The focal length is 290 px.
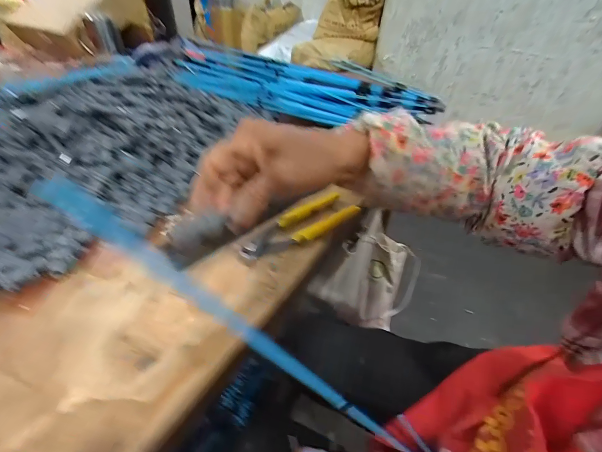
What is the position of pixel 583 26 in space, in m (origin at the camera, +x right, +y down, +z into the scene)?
(1.588, -1.123, 1.647)

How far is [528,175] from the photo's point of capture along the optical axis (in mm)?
262

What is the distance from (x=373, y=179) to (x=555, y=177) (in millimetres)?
148

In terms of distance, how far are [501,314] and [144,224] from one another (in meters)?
1.293

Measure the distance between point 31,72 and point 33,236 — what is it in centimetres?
76.1

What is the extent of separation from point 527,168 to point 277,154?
0.227 m

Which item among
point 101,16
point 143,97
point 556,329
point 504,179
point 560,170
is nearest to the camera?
point 560,170

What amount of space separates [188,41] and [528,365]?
3.128 feet

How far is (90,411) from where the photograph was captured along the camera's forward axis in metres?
0.216

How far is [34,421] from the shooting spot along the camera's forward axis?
8.27 inches

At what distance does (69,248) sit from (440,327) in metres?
1.249

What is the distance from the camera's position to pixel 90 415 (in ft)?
0.703

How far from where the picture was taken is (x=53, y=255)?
0.294 metres

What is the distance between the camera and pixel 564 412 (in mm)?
207

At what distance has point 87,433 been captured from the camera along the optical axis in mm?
206

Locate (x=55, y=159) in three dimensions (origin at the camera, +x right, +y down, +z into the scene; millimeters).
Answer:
(-317, -86, 378)

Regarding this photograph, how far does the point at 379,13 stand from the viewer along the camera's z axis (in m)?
2.080

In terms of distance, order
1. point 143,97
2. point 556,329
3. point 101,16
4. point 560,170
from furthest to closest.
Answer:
point 556,329, point 101,16, point 143,97, point 560,170

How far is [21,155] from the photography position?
0.371 meters

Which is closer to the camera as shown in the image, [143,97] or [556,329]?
[143,97]

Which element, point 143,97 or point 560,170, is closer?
point 560,170

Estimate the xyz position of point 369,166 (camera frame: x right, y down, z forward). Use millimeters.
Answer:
(59, -52, 254)

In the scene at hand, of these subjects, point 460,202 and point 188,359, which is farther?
point 460,202
